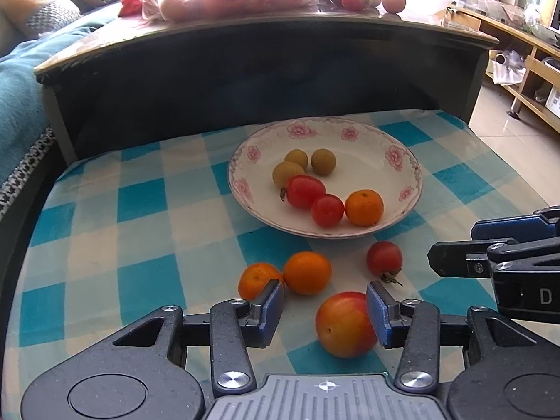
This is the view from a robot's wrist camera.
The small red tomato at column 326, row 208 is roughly 2.7 cm across.
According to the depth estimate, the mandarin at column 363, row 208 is 25.1 cm from the camera.
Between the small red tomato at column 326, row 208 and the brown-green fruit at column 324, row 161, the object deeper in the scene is the brown-green fruit.
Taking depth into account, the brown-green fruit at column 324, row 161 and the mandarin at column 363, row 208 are 7.9 cm apart.
